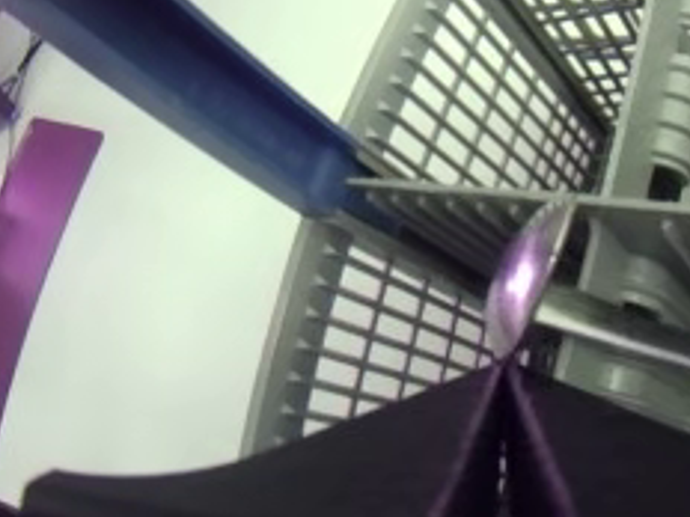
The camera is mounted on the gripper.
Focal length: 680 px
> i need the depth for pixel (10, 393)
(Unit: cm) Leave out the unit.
52.6
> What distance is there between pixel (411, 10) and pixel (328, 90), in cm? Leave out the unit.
19.2
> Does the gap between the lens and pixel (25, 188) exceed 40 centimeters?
yep
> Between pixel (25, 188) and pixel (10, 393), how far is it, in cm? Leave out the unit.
22.5
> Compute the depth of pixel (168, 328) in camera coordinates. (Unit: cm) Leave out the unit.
38.6
